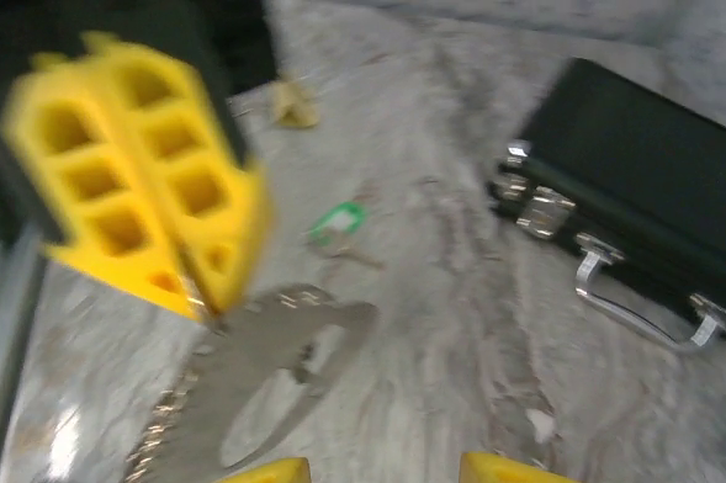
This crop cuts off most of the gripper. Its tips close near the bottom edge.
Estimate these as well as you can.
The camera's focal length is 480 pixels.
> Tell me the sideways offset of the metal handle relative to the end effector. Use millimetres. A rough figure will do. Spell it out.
Right two hundred forty-seven millimetres.
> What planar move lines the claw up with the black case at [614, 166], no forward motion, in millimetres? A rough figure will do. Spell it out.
Right one hundred eighty millimetres, up five millimetres.
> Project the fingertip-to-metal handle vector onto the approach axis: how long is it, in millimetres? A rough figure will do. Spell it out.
Two hundred thirty-eight millimetres.
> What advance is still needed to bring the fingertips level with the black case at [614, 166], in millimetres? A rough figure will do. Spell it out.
Three hundred seven millimetres.
